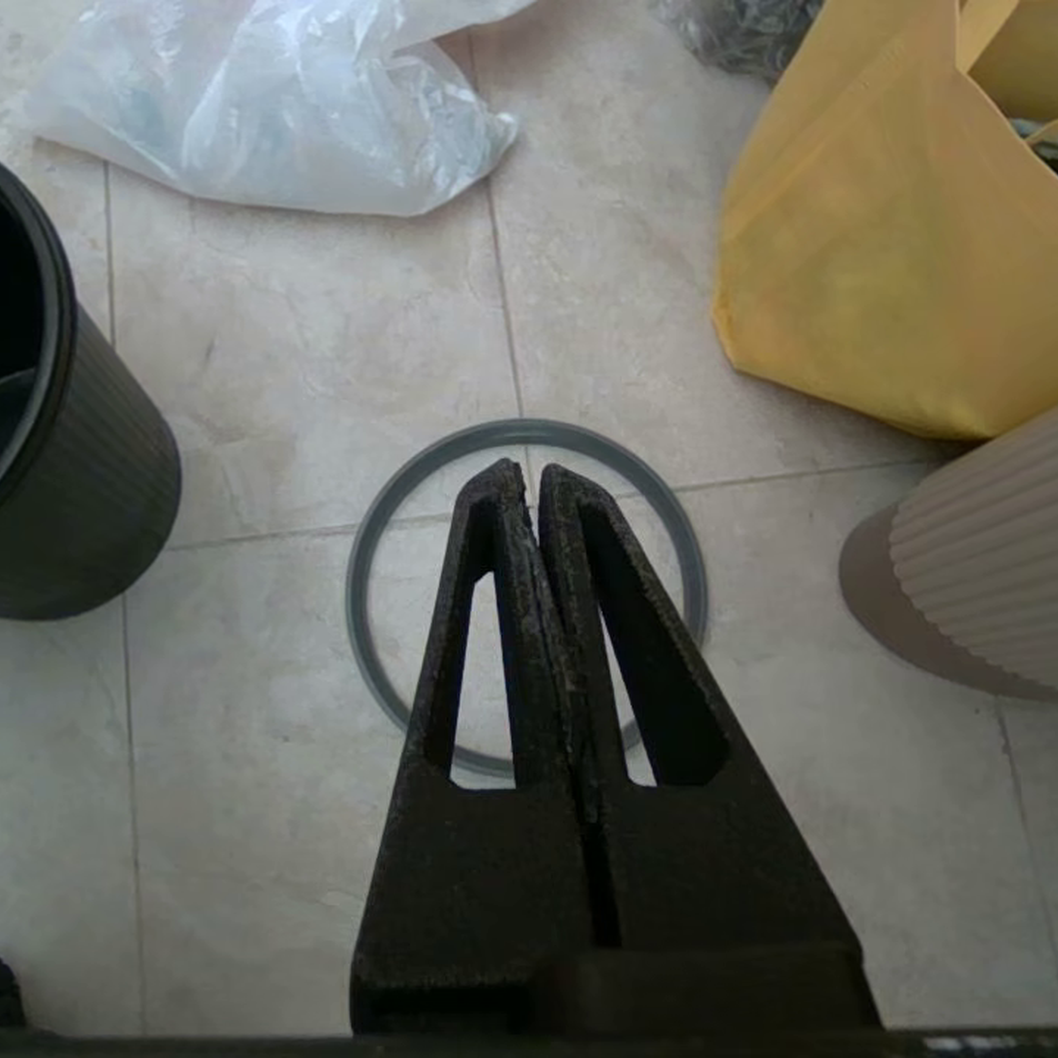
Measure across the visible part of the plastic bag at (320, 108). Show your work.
Real span ≈ 34.7 cm
Edges: (28, 108), (487, 108)
Span in the image = 487 - 28 = 459 px
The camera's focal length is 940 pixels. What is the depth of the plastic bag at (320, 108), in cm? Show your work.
Distance from the camera = focal length × real span / span in the image = 940 × 34.7 / 459 = 71.1 cm
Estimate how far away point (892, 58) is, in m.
0.489
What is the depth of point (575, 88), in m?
0.756
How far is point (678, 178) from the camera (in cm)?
74.1
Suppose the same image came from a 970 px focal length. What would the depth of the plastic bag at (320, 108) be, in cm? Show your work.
Distance from the camera = focal length × real span / span in the image = 970 × 34.7 / 459 = 73.3 cm
